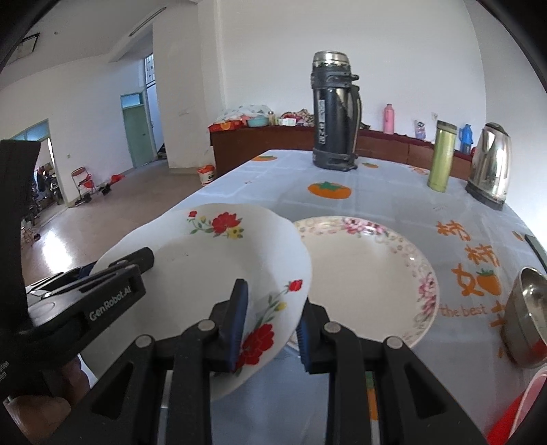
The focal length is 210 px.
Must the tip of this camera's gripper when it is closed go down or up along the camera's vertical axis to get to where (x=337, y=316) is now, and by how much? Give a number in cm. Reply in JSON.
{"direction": "down", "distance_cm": 3.3}

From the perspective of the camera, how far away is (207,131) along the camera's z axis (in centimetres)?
289.8

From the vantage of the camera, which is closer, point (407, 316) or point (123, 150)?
point (407, 316)

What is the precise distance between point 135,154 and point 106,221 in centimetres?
346.1

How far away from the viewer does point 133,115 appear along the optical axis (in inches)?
164.94

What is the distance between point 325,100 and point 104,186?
208.11 inches

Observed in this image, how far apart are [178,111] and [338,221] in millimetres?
3766

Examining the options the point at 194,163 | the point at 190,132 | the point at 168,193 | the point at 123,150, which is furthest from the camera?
the point at 123,150

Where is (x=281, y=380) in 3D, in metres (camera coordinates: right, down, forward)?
(0.010, 0.105, 0.125)

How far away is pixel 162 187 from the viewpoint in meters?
3.111

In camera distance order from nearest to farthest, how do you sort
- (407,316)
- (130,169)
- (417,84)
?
(407,316) → (417,84) → (130,169)

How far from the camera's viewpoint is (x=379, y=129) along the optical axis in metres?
1.953

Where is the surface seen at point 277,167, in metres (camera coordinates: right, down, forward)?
(0.027, -0.183, 0.556)

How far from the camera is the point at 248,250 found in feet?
0.501

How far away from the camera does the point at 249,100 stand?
2426 millimetres

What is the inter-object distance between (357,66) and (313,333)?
269.2cm

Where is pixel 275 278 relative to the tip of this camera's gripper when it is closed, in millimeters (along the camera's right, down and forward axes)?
(4, -10, -6)

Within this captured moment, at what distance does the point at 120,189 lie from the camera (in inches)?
135.64

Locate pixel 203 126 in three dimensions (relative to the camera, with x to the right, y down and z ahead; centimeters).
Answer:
(-100.3, -168.9, 288.1)

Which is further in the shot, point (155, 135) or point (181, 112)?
point (155, 135)

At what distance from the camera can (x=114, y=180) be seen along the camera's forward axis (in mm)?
4041

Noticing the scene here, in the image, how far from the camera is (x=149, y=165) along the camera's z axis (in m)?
4.868

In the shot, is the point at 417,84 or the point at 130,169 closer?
the point at 417,84

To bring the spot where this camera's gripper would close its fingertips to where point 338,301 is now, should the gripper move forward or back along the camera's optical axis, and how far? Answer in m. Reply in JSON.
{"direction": "forward", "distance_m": 0.046}

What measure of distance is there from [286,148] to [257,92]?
980 mm

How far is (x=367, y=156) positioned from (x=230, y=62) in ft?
7.401

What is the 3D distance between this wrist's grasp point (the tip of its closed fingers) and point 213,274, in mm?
45
